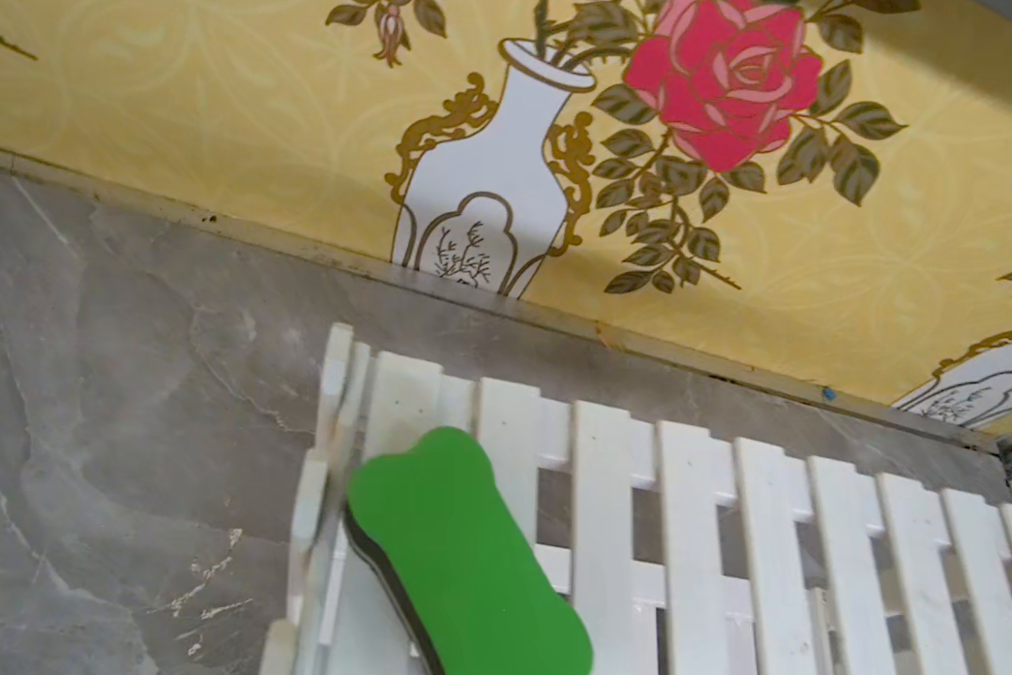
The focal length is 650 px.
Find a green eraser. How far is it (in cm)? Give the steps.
Location: (499, 631)
Opposite edges: (404, 619), (534, 553)
Apparent size = sqrt((534 - 404)^2 + (619 - 553)^2) = 146 px
Real size: about 3.5 cm
Depth = focal length * real size / apparent size = 650 * 3.5 / 146 = 15.6 cm
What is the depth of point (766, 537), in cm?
21.4
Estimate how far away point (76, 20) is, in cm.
41.0
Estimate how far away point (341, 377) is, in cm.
17.2
